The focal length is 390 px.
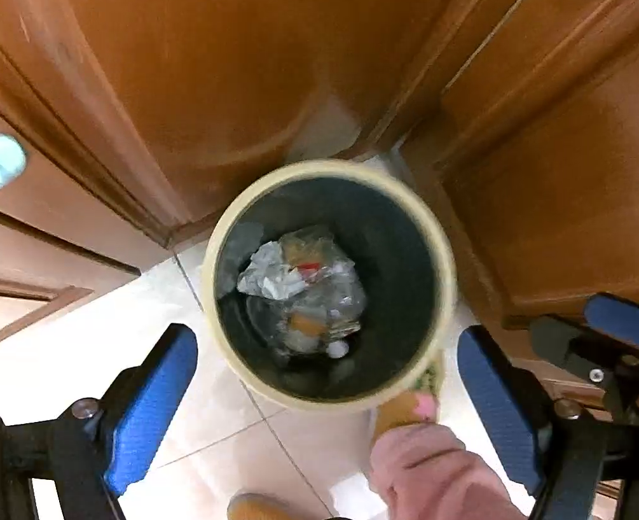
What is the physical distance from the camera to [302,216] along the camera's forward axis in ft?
1.669

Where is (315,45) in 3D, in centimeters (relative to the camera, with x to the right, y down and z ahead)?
(-0.3, -14.3, 23.4)

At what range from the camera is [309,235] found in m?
0.524

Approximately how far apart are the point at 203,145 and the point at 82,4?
19.0 centimetres

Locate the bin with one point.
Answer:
(451, 277)

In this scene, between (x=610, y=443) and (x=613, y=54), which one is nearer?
(x=610, y=443)

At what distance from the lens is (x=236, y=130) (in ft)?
1.008

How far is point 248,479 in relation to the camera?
56.8 cm

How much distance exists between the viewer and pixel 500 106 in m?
0.347

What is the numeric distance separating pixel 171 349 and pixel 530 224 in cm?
42.2

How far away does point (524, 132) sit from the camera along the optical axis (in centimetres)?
33.8

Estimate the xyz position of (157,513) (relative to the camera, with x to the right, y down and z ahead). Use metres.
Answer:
(-0.279, 0.444, 0.531)

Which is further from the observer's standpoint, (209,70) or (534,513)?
(209,70)

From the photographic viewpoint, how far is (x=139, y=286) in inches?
22.23

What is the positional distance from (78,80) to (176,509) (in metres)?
0.658

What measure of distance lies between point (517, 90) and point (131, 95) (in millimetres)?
329

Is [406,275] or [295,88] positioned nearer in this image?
[295,88]

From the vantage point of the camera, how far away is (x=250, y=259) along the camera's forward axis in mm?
515
